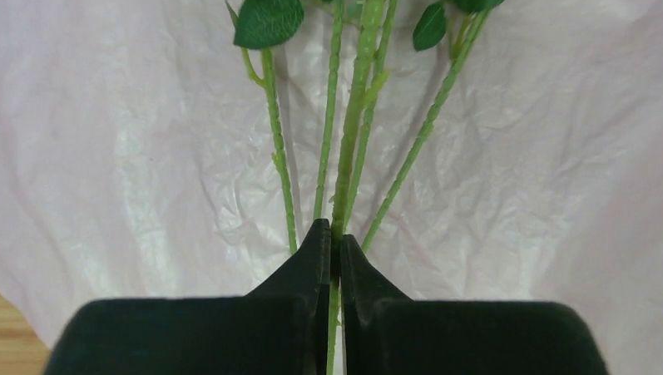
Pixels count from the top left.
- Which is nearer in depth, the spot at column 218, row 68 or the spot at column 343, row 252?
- the spot at column 343, row 252
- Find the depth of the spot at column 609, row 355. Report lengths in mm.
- roughly 231 mm
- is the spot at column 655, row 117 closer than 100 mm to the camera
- no
